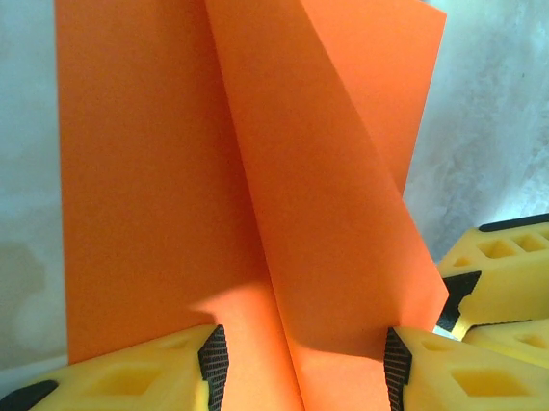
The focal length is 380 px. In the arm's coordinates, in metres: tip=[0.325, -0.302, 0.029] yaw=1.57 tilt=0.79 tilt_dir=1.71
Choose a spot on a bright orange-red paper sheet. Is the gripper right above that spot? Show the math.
Bright orange-red paper sheet: pixel (178, 212)
Spot straight below the gripper: (292, 335)
Error right in the image: about -0.021 m
Error up in the image: about 0.037 m
Image right, in the arm's axes = (cos(yaw), sin(yaw)) = (cos(1.57), sin(1.57)) = (0.001, 1.000)
Image up, in the arm's axes = (-sin(yaw), cos(yaw)) = (-1.000, 0.001)
Move = error right * image right + error up * image up = -0.021 * (0.001, 1.000) + 0.037 * (-1.000, 0.001) = (-0.037, -0.021) m
Goal = tip + move = (0.325, -0.302) + (-0.037, -0.021) = (0.288, -0.323) m
Length of the move = sqrt((-0.037)^2 + (-0.021)^2) = 0.043 m
Lined up (within 0.02 m)? 0.043 >= 0.02, so no
